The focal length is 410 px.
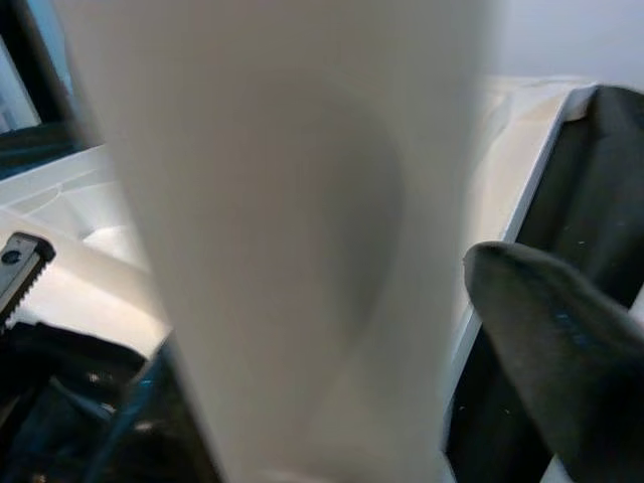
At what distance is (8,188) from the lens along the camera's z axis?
29.5 cm

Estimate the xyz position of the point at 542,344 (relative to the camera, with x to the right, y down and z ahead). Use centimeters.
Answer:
(3.7, 1.8, 6.8)

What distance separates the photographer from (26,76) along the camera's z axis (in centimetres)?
79.9

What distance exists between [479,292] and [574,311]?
0.016m

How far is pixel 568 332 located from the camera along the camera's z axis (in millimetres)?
66

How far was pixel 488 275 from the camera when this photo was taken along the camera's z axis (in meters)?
0.069

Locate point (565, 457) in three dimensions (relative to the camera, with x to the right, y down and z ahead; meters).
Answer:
(0.036, 0.033, 0.060)

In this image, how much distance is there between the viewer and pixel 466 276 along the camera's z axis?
7.4 cm

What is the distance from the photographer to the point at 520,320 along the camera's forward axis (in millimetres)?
72

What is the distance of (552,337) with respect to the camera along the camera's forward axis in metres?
0.067

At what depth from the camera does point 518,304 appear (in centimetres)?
7.4

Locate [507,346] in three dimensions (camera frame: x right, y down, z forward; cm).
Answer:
(3.3, 1.9, 7.1)

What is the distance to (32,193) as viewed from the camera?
0.298 meters
